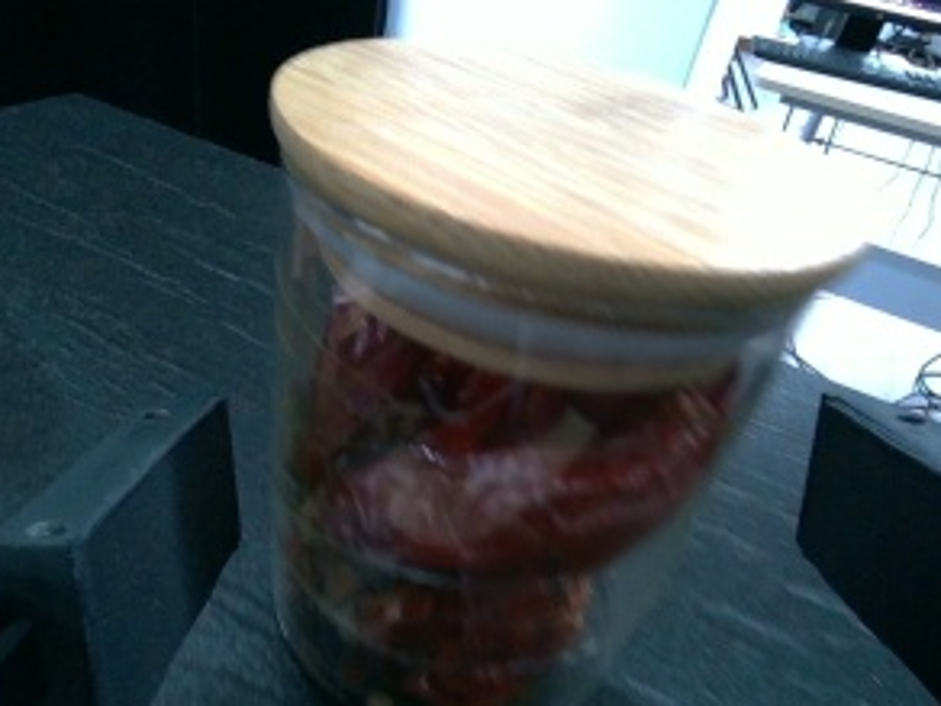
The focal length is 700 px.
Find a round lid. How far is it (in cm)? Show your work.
Location: (617, 198)
Endpoints: (274, 122), (853, 251)
Size in pixels = √((853 - 274)² + (251 - 122)²) = 593 px
Physical size ≈ 5.7 cm
Distance = focal length · physical size / size in pixels = 700 · 5.7 / 593 = 6.7 cm
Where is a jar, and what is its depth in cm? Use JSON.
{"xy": [568, 243], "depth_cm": 5.7}
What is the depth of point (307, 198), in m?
0.068
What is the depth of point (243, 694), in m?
0.107
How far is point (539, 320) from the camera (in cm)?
6.2
